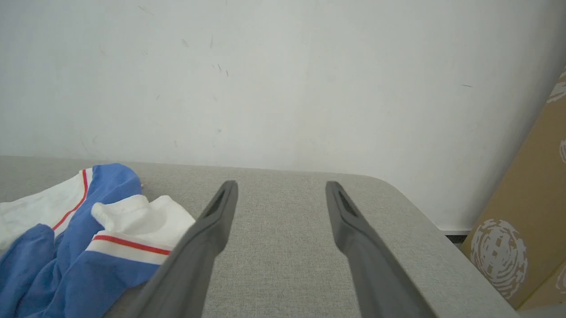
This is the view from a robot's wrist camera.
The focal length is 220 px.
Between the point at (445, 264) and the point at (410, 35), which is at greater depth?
the point at (410, 35)
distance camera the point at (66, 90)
about 0.57 m
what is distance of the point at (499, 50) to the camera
about 0.55 m
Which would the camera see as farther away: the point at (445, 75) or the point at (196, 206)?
the point at (445, 75)
